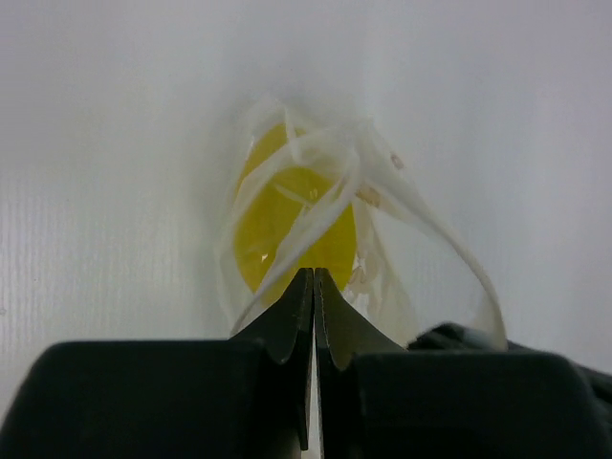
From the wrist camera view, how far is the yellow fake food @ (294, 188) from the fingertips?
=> 2.9 in
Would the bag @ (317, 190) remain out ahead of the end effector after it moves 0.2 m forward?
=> Nope
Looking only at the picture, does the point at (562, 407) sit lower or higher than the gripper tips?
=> Lower
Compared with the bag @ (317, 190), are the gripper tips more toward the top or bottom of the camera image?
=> Bottom
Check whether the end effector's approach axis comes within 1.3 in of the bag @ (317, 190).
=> Yep
